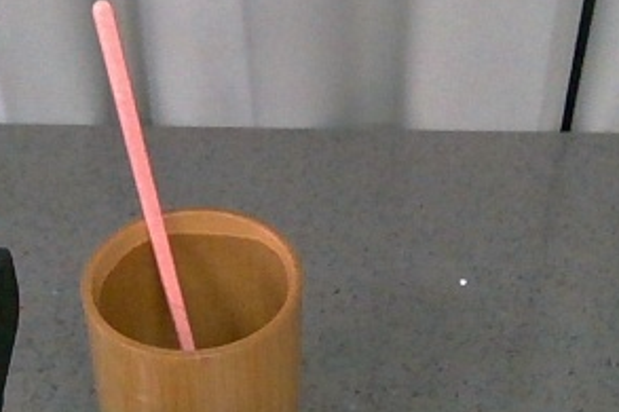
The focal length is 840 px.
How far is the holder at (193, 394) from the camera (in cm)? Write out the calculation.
Actual size ≈ 7.3 cm
Edge pixels: (98, 394), (296, 394)
Apparent size = 296 - 98 = 198 px
Depth = focal length * actual size / apparent size = 840 * 7.3 / 198 = 31.0 cm
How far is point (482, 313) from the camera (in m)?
0.467
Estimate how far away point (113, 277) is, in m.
0.322
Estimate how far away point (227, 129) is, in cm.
63.2
